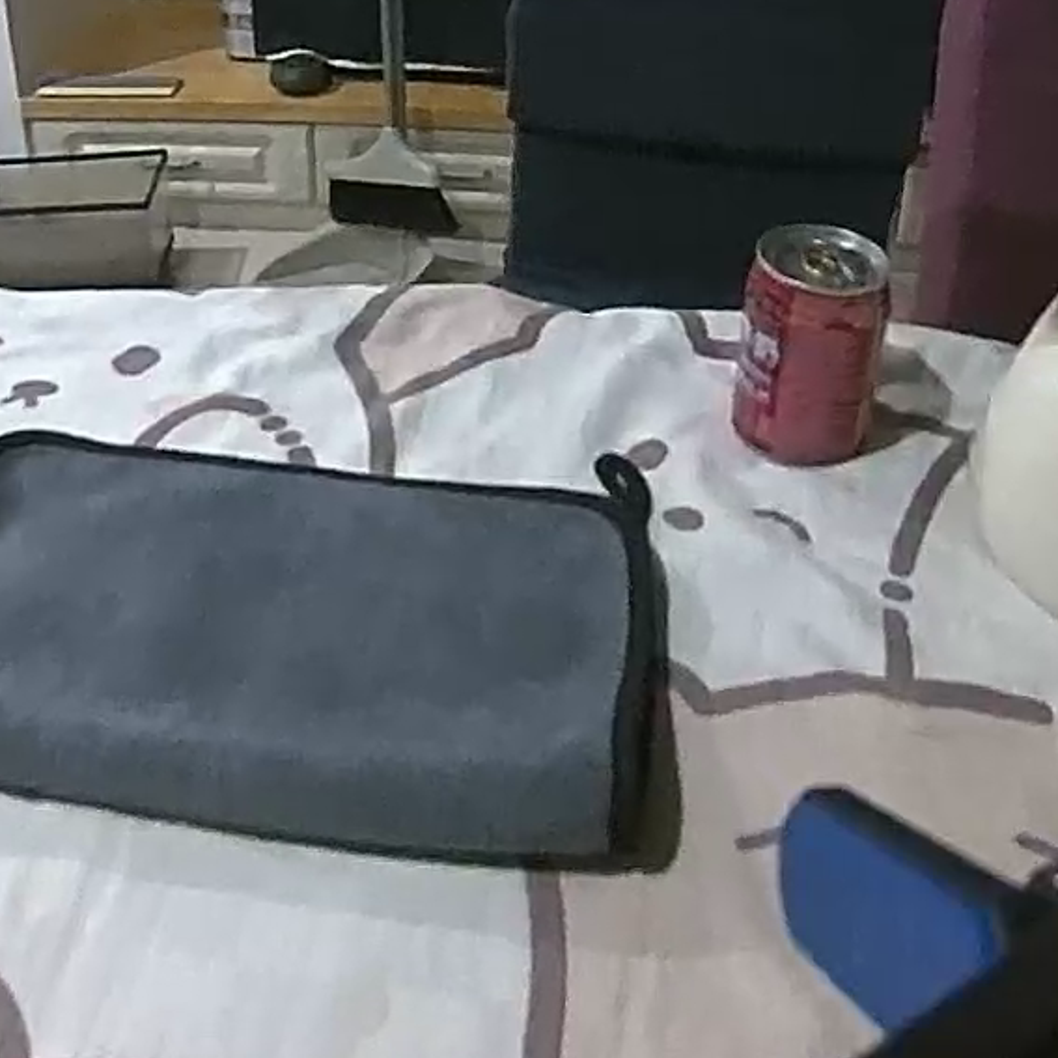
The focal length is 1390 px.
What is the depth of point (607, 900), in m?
0.422
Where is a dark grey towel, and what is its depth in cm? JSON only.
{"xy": [340, 659], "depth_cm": 49.8}
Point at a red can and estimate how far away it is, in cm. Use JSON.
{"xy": [818, 280], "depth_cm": 55.2}
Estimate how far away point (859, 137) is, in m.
1.162
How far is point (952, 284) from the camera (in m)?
1.766
